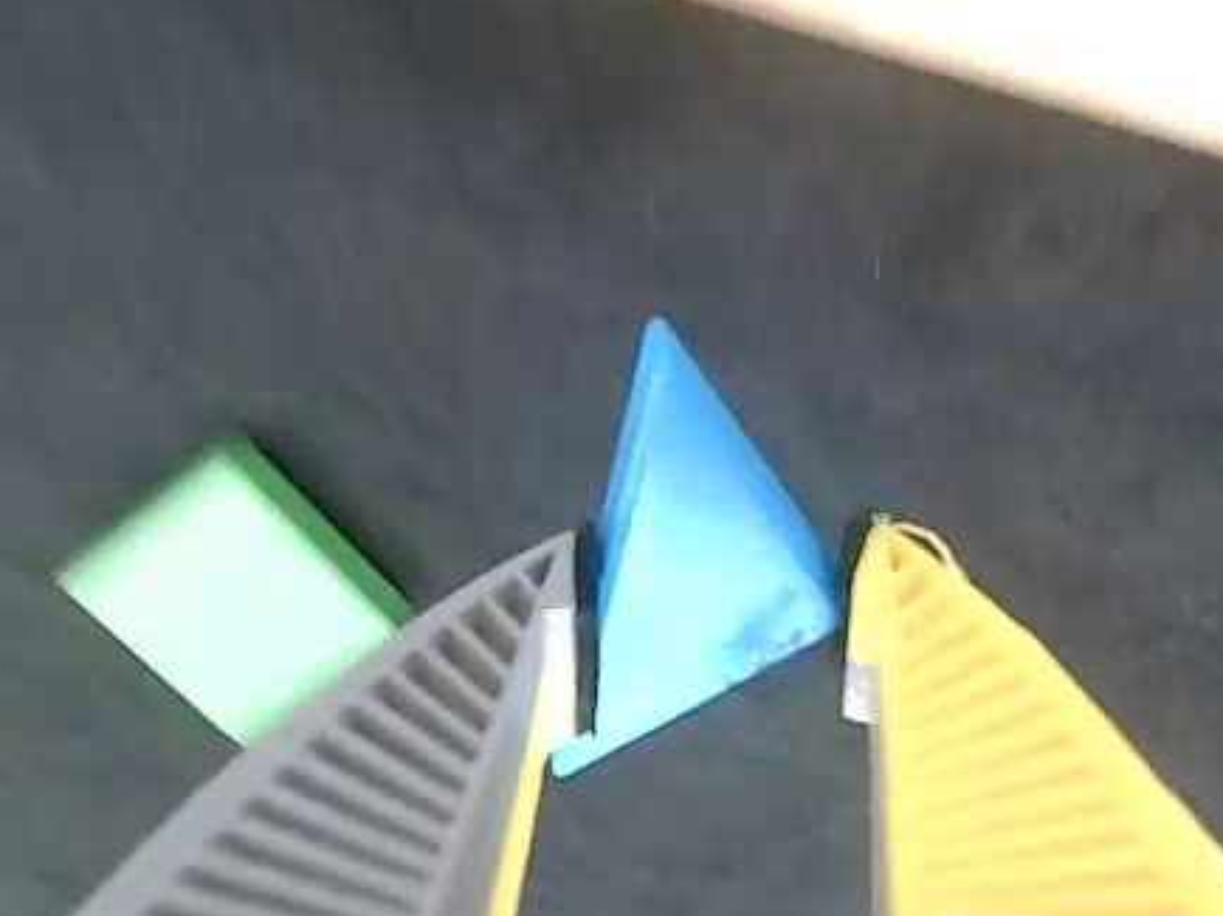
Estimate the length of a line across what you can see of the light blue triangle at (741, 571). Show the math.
True span ~ 2.3 cm
Edges: (602, 545), (835, 589)
Span in pixels = sqrt((835 - 602)**2 + (589 - 545)**2) = 237 px
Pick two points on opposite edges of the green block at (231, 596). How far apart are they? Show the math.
True span ~ 3.6 cm
Edges: (156, 672), (317, 511)
Span in pixels = sqrt((317 - 156)**2 + (672 - 511)**2) = 228 px
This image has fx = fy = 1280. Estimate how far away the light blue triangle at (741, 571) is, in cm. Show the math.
Distance = focal length * true span / span in pixels = 1280 * 2.3 / 237 = 12.4 cm
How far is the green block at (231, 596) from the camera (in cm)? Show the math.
Distance = focal length * true span / span in pixels = 1280 * 3.6 / 228 = 20.2 cm
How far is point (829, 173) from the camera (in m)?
0.172
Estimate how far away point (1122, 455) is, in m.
0.187
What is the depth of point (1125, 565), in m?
0.195
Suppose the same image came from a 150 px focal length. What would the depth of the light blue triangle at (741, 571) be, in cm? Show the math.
Distance = focal length * true span / span in pixels = 150 * 2.3 / 237 = 1.5 cm
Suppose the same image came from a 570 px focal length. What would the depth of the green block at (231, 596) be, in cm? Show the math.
Distance = focal length * true span / span in pixels = 570 * 3.6 / 228 = 9.0 cm
